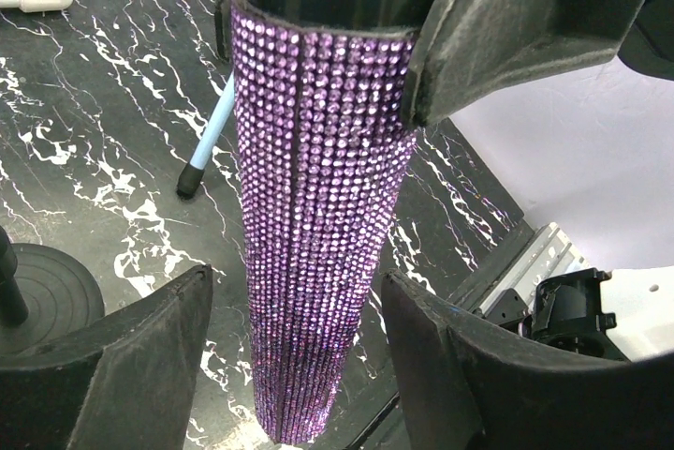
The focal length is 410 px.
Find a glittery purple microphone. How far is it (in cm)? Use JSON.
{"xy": [327, 142], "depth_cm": 7.4}
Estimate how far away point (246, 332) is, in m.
0.347
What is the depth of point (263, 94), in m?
0.073
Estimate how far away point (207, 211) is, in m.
0.379
